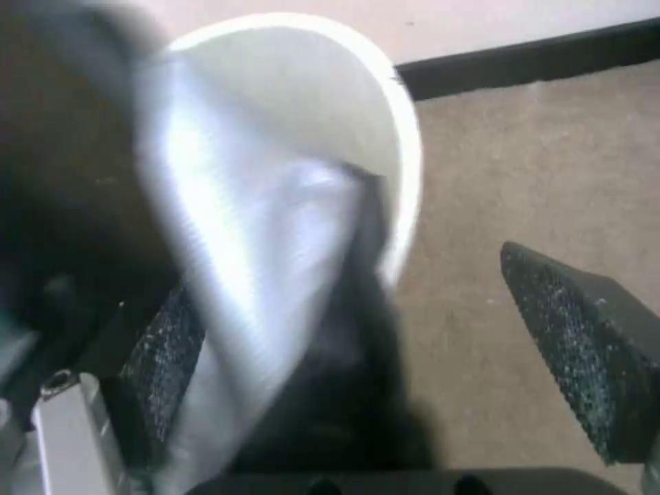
* **farther target (pixel <521, 71>, pixel <543, 379>):** pixel <521, 71>
* **straight-line distance pixel <449, 181> to the carpet seen at <523, 179> (cm):** 10.2
* **pixel <507, 230> depth (from camera) (cm):** 44.8
* **viewer distance to pixel <428, 210> (cm):** 47.5
* **measured distance pixel <507, 230> to pixel <521, 71> (cm):** 21.4
* **real distance pixel <597, 214> to pixel <543, 379> (cm):** 19.3
* **pixel <428, 210> to pixel <442, 210> dist (cm):** 1.9
